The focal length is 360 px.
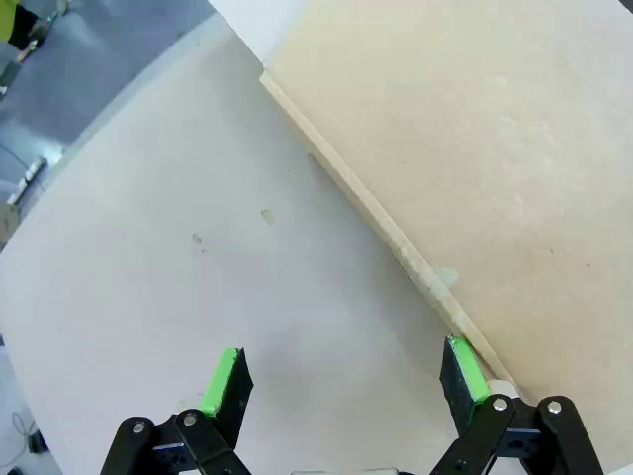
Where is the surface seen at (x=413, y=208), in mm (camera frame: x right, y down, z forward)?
(35, -13, 126)

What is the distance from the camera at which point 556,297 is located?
10.1 centimetres

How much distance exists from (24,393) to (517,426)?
472 mm

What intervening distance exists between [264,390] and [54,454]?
297mm

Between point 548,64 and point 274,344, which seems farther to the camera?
point 274,344

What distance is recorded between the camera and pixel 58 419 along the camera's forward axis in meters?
0.278

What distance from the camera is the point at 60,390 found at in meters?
0.281

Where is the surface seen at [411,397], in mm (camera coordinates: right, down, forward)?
(64, 103, 220)

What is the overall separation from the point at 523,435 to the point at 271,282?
19.3cm

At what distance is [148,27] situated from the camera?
147.3cm

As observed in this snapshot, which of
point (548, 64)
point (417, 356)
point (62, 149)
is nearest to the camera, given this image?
point (548, 64)

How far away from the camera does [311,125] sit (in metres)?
0.144

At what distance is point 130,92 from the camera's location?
4.682 feet

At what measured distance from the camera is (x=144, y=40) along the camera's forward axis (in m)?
1.463

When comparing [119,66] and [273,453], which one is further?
[119,66]

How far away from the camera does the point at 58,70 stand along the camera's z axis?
5.020 feet

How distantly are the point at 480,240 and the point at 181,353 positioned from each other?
231mm

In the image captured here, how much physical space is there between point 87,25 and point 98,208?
84.33 inches

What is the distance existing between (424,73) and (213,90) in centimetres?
22.3

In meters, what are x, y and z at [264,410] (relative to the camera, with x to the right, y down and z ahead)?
(-0.038, 0.120, 0.239)

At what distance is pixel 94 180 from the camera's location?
0.296m

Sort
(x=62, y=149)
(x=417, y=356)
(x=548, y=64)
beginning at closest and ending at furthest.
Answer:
(x=548, y=64), (x=417, y=356), (x=62, y=149)

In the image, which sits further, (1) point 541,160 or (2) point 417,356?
(2) point 417,356
